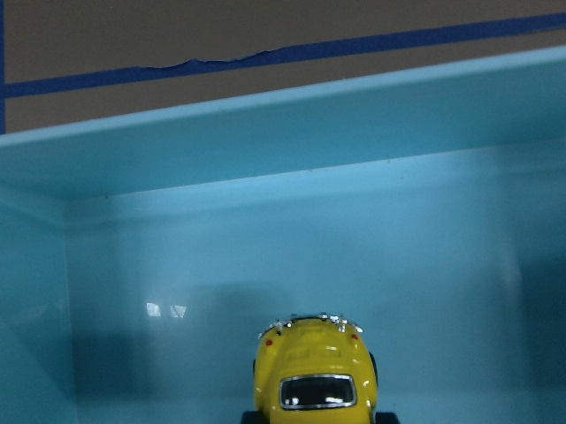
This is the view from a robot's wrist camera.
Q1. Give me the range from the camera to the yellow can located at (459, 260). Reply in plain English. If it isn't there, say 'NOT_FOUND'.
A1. NOT_FOUND

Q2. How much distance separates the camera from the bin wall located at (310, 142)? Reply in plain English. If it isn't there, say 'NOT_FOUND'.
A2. I'd estimate 189 mm.

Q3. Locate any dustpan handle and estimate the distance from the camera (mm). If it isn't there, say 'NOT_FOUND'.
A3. NOT_FOUND

